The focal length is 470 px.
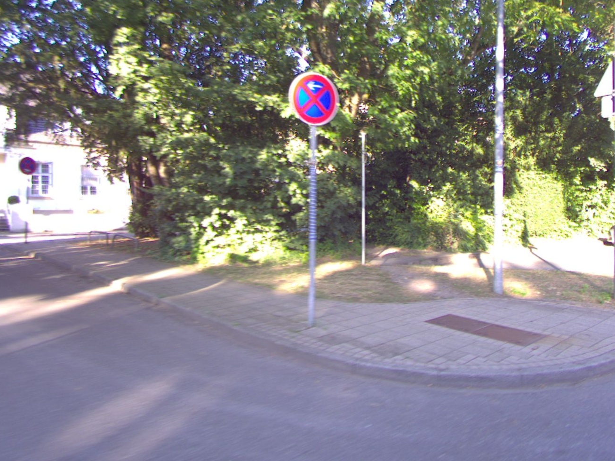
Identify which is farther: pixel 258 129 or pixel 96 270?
pixel 258 129

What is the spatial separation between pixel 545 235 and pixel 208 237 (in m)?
13.1

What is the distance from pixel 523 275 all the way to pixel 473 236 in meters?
5.07

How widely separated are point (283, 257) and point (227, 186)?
6.69ft

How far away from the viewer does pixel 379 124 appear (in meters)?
10.8

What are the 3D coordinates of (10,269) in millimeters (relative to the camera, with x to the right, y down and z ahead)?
(-6139, 775, 9811)

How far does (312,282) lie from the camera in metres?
8.25

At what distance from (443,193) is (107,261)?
33.1ft

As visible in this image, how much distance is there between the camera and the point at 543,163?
17097 mm

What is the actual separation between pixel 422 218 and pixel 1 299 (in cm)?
1157

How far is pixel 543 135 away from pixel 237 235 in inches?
475

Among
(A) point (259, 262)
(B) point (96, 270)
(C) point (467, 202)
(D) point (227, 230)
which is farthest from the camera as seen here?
(C) point (467, 202)

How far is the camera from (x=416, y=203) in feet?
50.0

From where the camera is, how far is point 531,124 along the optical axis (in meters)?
16.7

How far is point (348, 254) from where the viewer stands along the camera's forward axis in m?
11.8

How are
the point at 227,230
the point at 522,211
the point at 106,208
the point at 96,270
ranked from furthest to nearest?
the point at 106,208, the point at 522,211, the point at 227,230, the point at 96,270

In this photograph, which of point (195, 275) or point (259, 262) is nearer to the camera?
point (195, 275)

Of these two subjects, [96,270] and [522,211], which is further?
[522,211]

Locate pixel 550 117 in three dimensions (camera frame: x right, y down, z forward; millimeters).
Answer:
(8847, -3970, 16719)

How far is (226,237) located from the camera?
1098 cm

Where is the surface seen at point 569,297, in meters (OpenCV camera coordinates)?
(4.25, 1.03, 7.55)

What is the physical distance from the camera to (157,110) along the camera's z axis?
1088 cm

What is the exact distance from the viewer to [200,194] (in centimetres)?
1086
